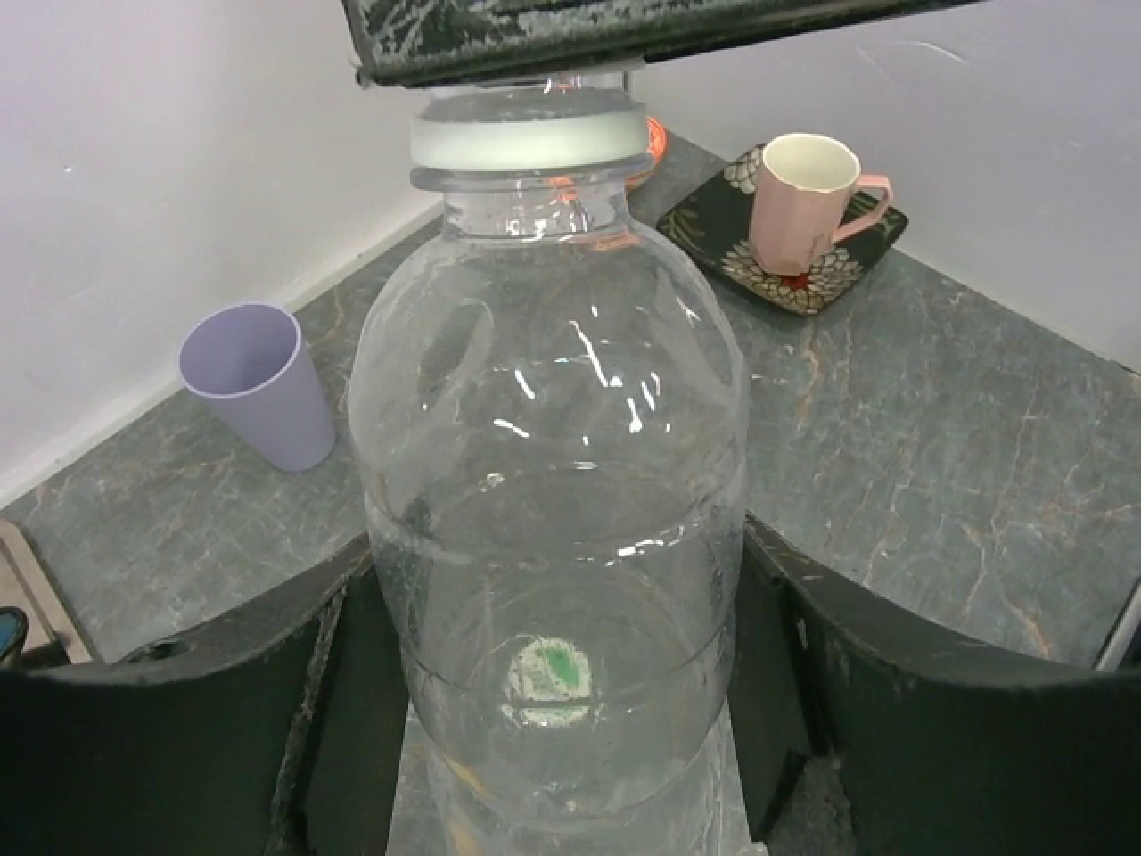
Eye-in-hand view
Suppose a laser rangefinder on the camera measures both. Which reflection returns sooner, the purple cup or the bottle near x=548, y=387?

the bottle

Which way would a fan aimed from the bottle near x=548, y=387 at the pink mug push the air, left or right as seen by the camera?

right

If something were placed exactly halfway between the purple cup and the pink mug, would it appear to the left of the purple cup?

no

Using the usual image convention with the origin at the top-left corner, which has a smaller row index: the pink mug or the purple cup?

the pink mug

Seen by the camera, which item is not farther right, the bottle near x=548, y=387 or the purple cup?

the purple cup

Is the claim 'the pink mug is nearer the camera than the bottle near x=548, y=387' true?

no

